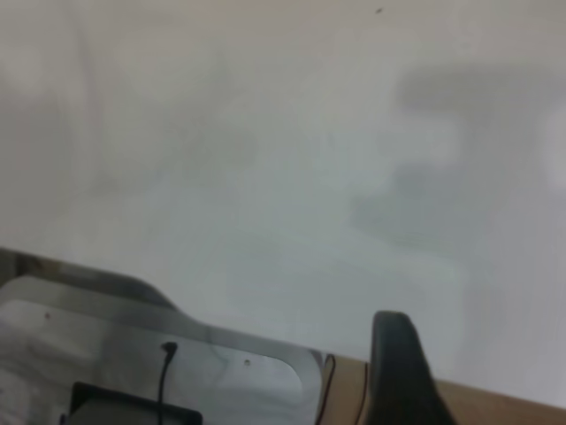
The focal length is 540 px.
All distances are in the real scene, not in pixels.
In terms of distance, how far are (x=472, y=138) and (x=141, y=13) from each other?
239mm

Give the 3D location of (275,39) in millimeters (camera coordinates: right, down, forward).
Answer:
(-2, -119, 363)

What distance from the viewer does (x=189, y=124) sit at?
38.4 cm

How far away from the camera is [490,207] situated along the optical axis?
36.4cm

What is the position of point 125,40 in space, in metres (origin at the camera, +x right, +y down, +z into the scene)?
(-0.107, -0.123, 0.378)

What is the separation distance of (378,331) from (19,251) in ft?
1.270

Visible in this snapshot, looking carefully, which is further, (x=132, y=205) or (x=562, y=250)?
(x=132, y=205)

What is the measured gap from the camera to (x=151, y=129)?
389 mm

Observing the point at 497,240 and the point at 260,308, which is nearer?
the point at 497,240

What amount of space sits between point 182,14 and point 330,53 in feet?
0.342

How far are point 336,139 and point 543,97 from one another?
13.3 centimetres

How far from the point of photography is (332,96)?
365 mm

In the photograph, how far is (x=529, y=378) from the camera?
38.3 centimetres

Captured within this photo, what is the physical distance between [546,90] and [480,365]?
192mm

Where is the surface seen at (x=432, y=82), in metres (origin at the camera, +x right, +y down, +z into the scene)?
(0.100, -0.088, 0.353)

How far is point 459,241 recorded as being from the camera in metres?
0.371

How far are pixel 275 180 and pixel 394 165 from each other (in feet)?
0.273

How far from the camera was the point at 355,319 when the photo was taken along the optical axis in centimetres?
39.4

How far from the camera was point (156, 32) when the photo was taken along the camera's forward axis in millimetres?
374

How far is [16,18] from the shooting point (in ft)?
1.270
